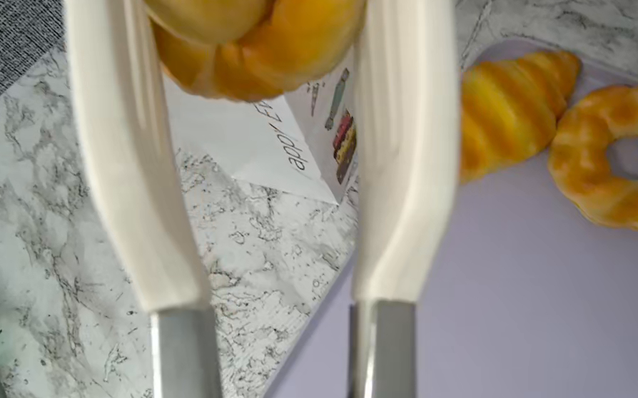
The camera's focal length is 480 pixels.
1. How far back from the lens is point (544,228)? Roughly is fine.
36 cm.
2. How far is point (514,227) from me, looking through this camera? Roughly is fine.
37 cm.
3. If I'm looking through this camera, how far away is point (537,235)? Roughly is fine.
36 cm.
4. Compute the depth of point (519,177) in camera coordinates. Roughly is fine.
38 cm.
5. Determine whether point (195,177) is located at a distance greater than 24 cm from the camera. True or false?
True.
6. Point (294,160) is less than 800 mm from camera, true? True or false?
True.
